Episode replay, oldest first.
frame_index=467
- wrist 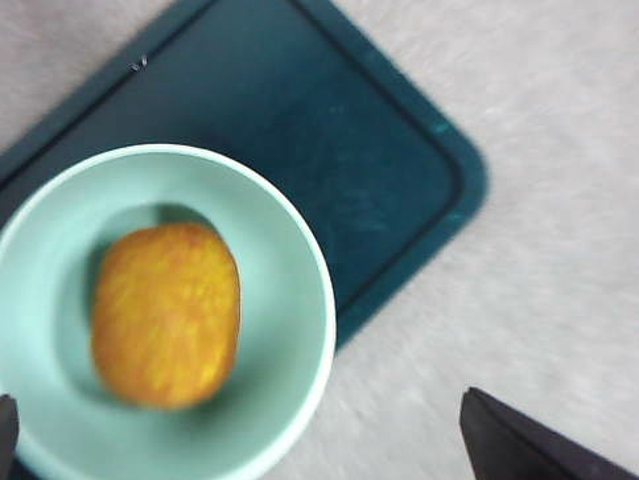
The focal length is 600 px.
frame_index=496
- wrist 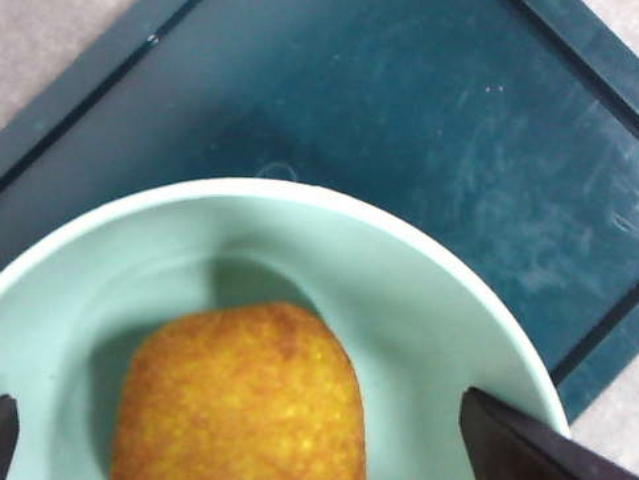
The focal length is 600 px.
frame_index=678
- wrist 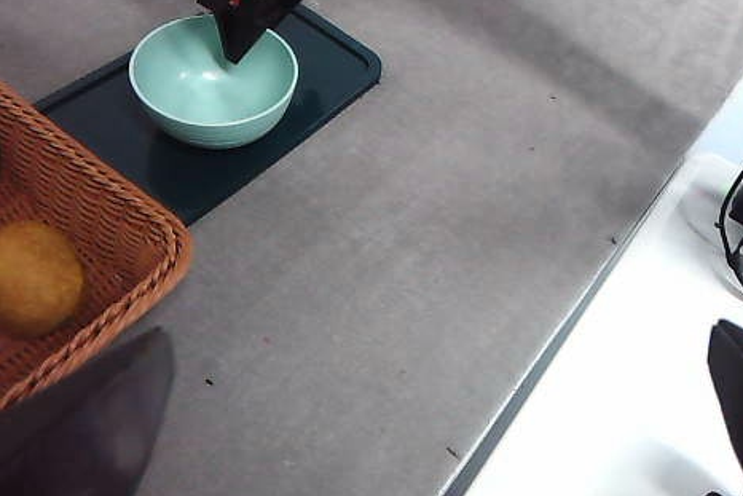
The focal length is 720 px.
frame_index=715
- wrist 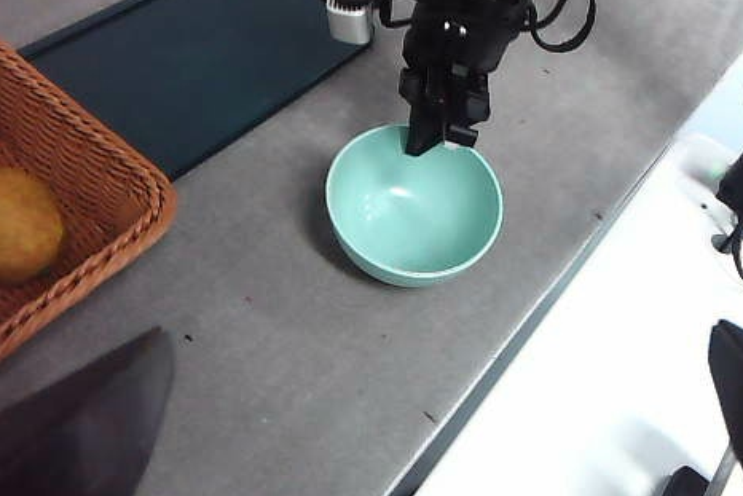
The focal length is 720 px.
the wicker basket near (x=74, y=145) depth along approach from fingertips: 33.0 cm.
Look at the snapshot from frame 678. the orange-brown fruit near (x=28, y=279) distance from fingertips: 38.3 cm.
